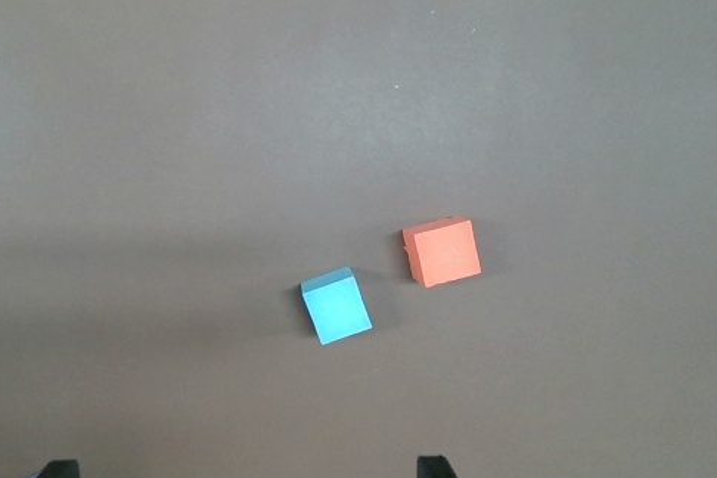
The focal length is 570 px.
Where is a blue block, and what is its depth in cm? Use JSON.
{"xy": [332, 295], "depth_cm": 60.9}
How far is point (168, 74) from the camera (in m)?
0.625
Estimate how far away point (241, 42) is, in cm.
61.9
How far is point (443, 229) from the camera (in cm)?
59.7
